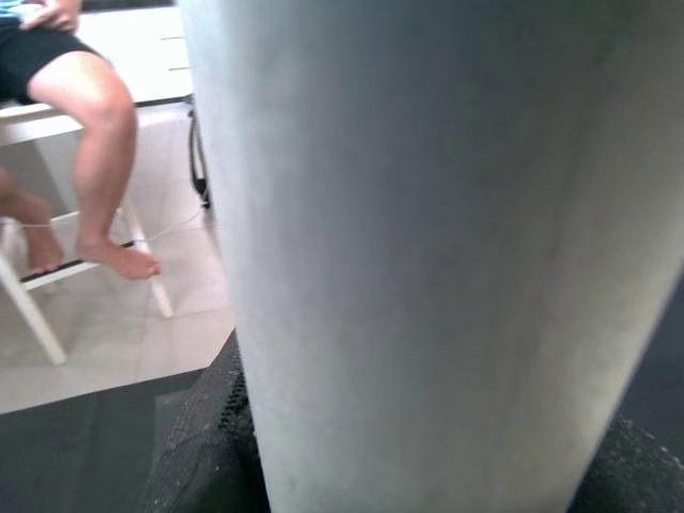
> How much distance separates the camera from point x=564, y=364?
4.9 cm
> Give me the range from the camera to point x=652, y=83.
3.6 cm
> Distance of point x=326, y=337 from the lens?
5.0 cm
